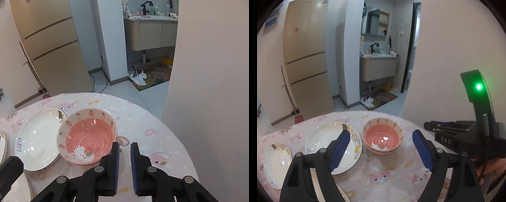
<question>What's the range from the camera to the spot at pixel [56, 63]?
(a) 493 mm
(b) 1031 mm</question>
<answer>(b)</answer>
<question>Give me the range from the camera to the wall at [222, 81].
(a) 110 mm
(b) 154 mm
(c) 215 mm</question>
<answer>(c)</answer>
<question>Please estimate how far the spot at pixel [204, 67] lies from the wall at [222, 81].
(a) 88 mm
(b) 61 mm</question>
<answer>(b)</answer>
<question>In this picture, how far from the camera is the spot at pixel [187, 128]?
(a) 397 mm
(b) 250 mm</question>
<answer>(a)</answer>
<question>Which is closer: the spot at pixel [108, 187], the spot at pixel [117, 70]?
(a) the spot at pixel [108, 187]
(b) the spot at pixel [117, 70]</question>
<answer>(a)</answer>
